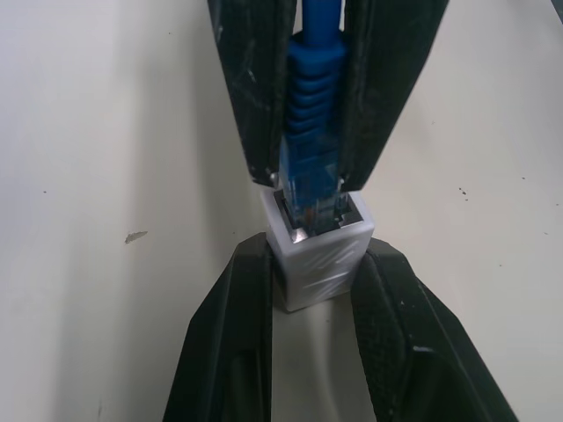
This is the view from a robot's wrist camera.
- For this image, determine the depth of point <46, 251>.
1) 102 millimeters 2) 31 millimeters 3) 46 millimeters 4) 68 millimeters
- 1
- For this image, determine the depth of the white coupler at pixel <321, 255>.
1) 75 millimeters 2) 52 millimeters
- 1
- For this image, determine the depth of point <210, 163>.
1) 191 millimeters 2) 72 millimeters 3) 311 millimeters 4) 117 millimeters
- 4
